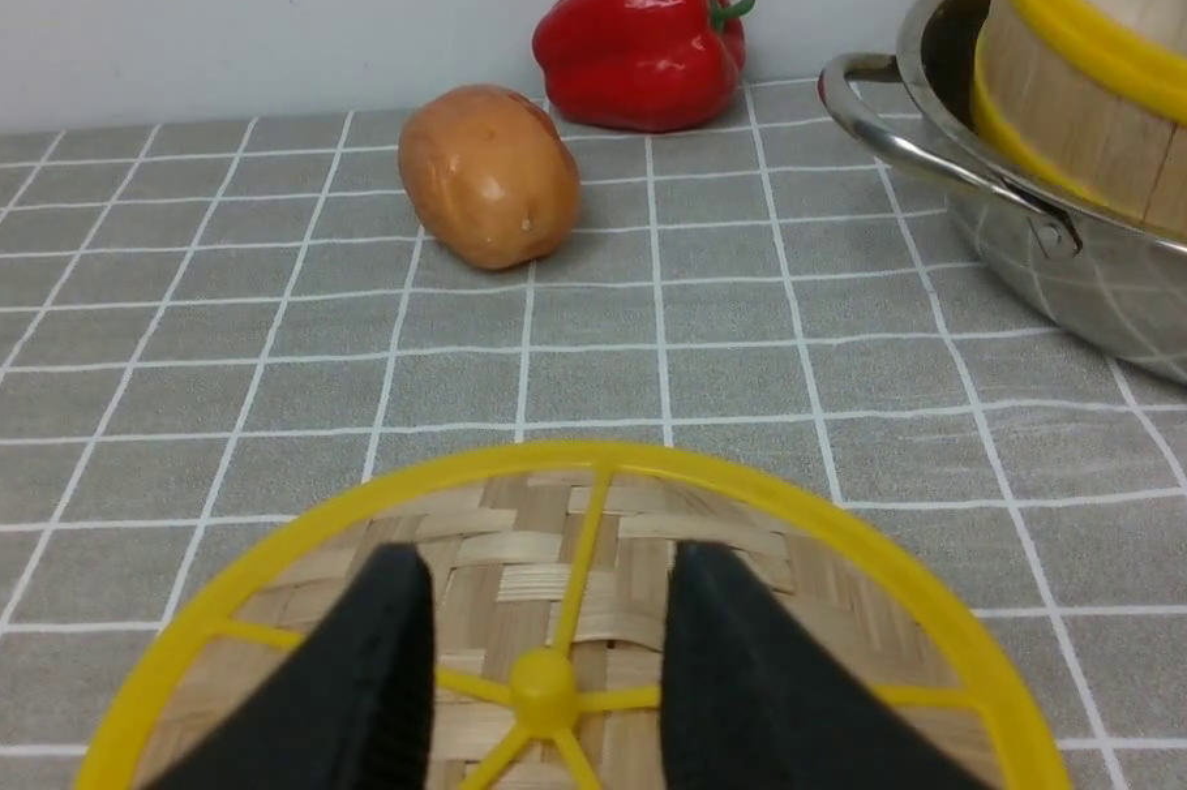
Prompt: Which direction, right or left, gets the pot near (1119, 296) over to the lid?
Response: left

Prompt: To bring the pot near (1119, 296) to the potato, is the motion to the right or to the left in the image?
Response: left

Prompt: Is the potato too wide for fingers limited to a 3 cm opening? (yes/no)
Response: yes

